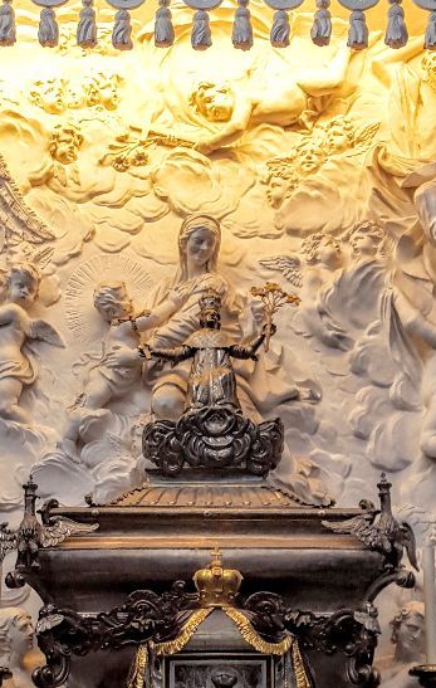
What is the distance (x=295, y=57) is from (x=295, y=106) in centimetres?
24

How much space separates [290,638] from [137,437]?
1382 millimetres

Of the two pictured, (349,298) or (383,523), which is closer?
(383,523)

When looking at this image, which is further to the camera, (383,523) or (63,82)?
(63,82)

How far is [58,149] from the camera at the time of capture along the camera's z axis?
7.62 m

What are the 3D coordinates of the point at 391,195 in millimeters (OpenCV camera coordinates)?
(769, -655, 7502)

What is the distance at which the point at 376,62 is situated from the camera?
7729 mm

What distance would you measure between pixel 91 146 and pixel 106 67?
1.25 feet

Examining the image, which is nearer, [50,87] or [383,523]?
[383,523]

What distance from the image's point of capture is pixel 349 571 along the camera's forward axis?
621cm

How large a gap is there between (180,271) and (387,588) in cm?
167

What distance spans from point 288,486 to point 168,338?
0.87 m

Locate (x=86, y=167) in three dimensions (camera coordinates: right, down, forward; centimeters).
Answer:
(-60, -79, 764)

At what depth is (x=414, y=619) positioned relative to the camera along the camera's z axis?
6.63 metres

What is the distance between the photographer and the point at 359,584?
626 centimetres

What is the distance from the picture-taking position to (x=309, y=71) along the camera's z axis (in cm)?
772

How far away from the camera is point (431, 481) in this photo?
7014 mm

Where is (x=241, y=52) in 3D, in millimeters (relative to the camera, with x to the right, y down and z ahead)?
(108, -1325, 7733)

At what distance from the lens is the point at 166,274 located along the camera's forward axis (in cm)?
747

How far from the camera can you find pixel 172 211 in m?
7.59

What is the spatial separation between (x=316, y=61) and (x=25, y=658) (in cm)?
302
